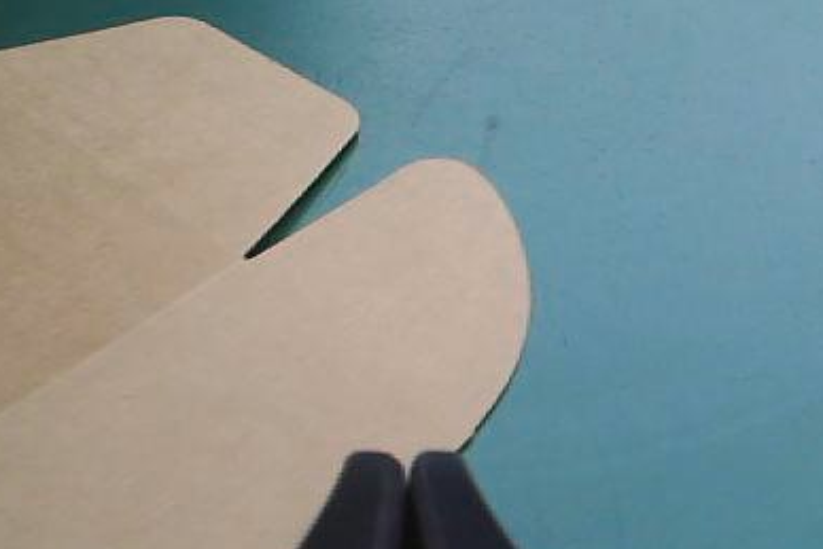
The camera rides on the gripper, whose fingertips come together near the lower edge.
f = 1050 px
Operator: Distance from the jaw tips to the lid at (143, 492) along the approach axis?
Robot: 4.5 inches
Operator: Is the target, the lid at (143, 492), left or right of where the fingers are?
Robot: left
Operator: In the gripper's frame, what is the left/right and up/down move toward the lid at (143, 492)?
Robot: 2.5 inches left; 2.8 inches down
